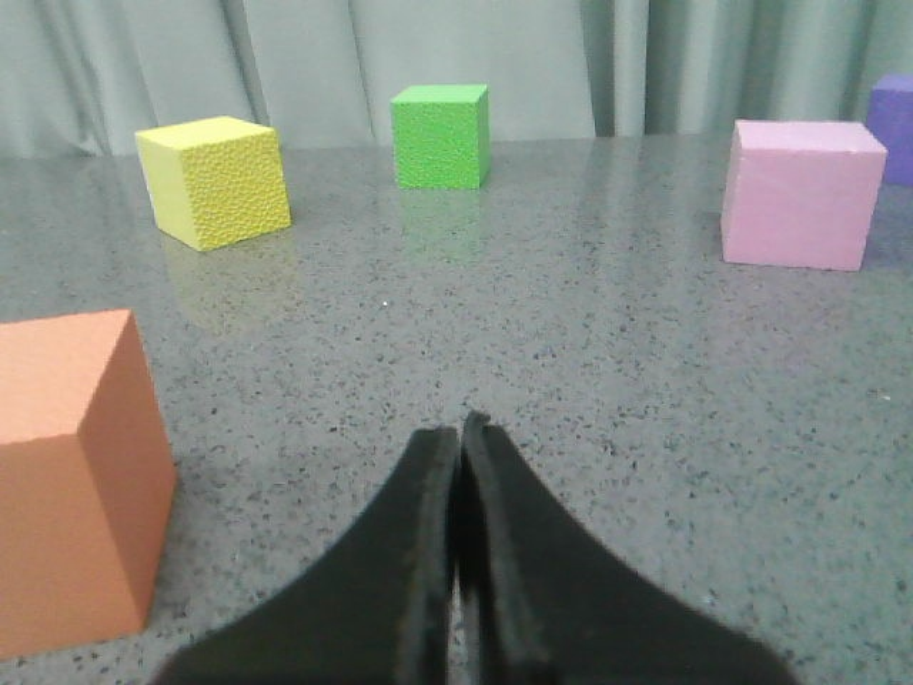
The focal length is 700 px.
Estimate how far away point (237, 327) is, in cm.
32.1
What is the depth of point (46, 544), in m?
0.160
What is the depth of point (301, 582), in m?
0.070
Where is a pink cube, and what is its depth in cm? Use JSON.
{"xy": [803, 179], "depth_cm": 33.4}
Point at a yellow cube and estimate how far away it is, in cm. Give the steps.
Position in the image: (214, 170)
Endpoints: (150, 194), (282, 171)
Size in the image = sqrt((282 - 150)^2 + (194 - 171)^2) = 134 px
Actual size ≈ 8.2 cm
Distance = focal length * actual size / size in the image = 700 * 8.2 / 134 = 42.8 cm
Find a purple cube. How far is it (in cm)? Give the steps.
Position in the image: (889, 120)
Endpoints: (889, 74), (889, 183)
Size in the image = 183 - 74 = 109 px
Actual size ≈ 7.3 cm
Distance = focal length * actual size / size in the image = 700 * 7.3 / 109 = 46.9 cm
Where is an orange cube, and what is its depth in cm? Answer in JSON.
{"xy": [87, 470], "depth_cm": 15.4}
